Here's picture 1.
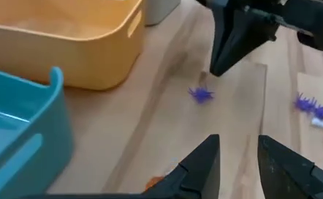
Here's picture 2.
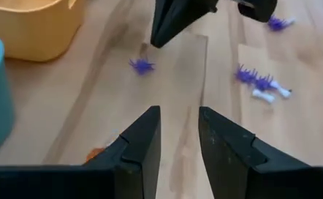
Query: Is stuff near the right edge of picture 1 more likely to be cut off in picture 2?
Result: no
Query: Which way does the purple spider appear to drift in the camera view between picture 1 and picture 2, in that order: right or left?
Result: left
